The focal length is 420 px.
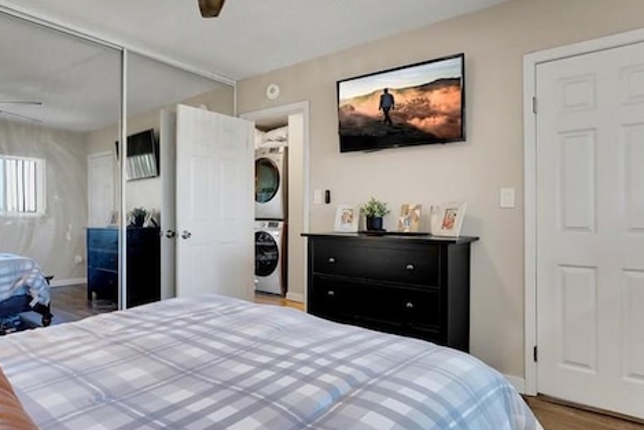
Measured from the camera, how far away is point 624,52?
2346mm

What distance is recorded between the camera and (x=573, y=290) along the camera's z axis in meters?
2.48

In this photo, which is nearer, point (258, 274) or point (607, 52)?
point (607, 52)

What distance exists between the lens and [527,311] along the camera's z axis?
2.62 metres

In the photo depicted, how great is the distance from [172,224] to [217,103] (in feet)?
4.38

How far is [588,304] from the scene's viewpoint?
7.99ft

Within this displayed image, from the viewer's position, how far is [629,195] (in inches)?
91.4

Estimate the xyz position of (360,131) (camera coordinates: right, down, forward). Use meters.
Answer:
(0.30, -0.66, 3.32)

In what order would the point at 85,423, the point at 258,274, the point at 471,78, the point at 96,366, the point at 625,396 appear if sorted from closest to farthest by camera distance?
the point at 85,423 → the point at 96,366 → the point at 625,396 → the point at 471,78 → the point at 258,274

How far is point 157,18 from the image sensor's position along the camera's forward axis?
2.88 m

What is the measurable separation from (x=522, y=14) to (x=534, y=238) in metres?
1.39

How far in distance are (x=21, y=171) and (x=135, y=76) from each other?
3.77 feet

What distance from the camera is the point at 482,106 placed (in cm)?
281

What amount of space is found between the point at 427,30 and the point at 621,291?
2068mm

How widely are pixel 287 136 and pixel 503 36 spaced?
10.2 feet

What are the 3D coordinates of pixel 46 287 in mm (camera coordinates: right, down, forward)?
(-1923, 507, 2877)

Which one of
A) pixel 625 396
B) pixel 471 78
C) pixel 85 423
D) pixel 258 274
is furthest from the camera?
pixel 258 274

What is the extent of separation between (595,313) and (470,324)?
720 mm

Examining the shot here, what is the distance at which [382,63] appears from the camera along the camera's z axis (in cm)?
326

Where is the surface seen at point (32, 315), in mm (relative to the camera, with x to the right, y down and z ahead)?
(-1977, 683, 2813)

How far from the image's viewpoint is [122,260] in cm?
322

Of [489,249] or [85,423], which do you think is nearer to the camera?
[85,423]
